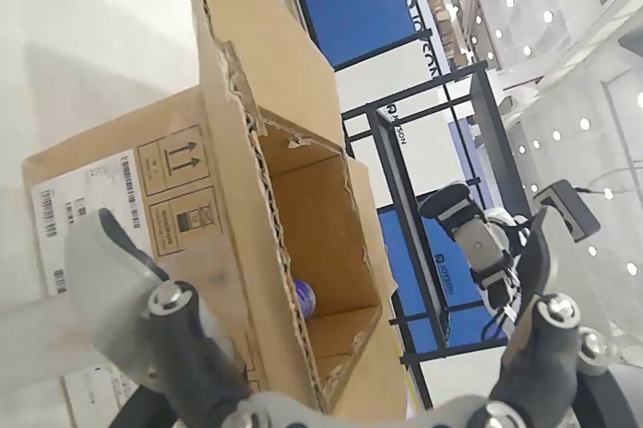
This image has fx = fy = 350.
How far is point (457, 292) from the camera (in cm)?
320.2
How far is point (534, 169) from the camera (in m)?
6.658
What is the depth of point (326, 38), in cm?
335.1
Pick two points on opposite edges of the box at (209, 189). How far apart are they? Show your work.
Physical span ≈ 35.2 cm
Edges: (38, 230), (347, 157)
Span in pixels = √((347 − 38)² + (230 − 157)²) = 318 px
